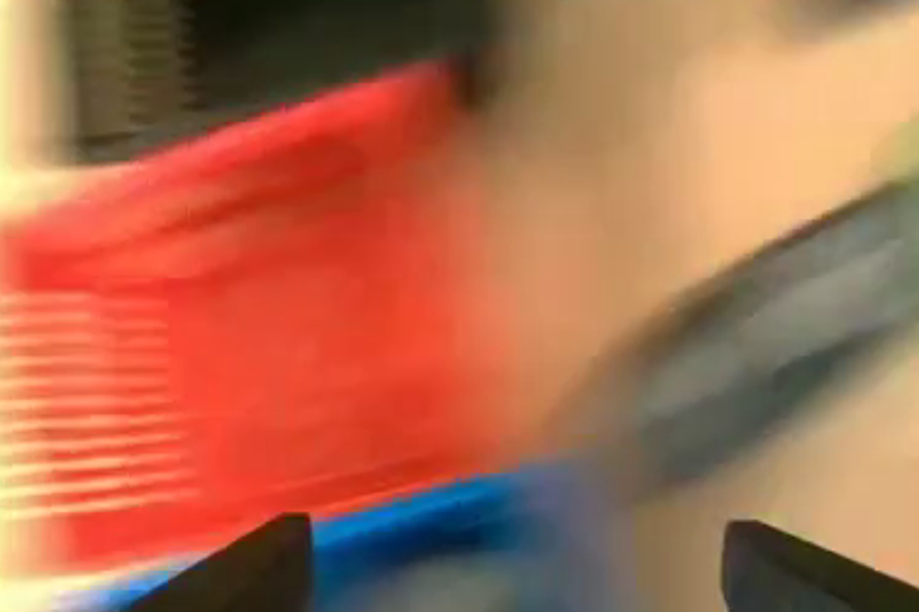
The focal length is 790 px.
- the red basket at (235, 332) approach-axis distance ahead of gripper: 16.5 cm.
- gripper lateral delta to the red basket at (235, 332): Left 8.3 cm.
